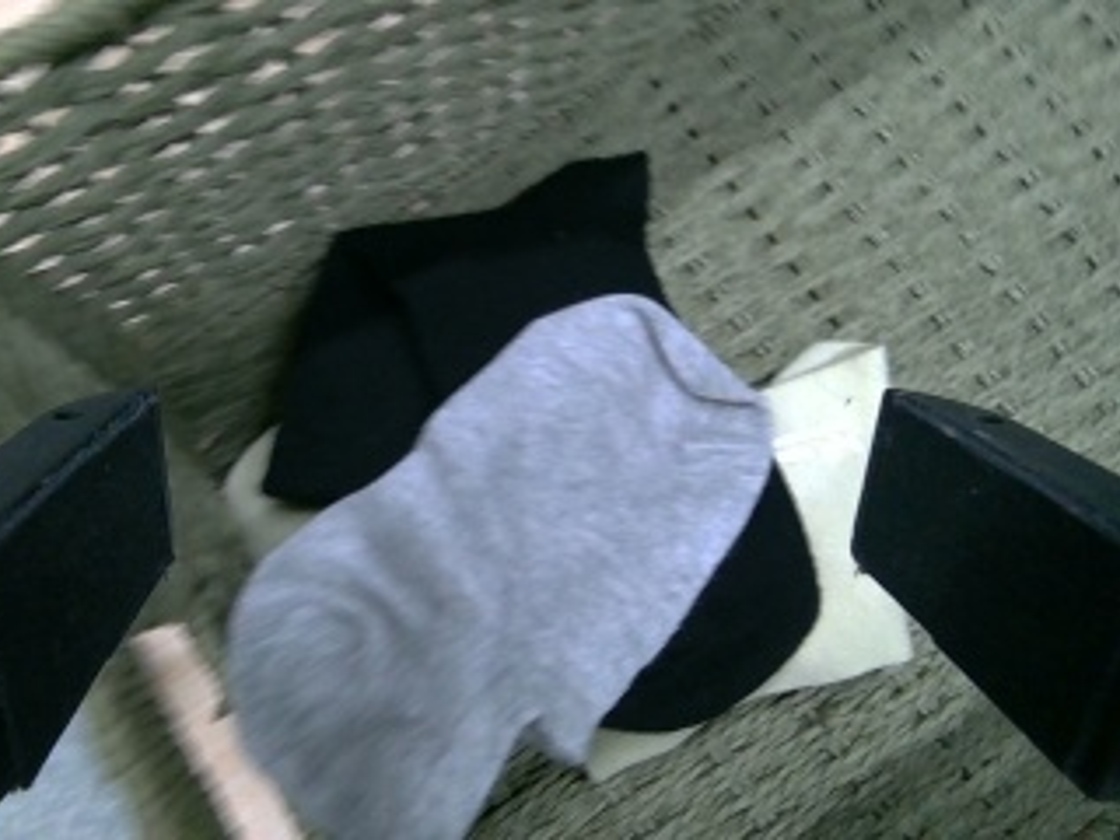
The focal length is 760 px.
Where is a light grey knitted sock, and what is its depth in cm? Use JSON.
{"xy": [425, 645], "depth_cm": 15.5}
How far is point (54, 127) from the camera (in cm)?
14.0
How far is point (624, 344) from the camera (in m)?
0.200
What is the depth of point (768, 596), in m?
0.185
